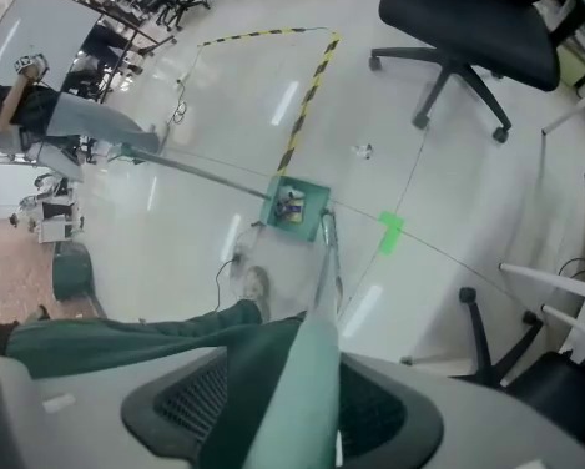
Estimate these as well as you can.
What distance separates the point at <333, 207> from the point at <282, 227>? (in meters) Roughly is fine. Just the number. 0.24
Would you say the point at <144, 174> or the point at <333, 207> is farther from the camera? point at <144, 174>
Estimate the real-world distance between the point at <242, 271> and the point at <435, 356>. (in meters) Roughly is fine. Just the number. 1.01
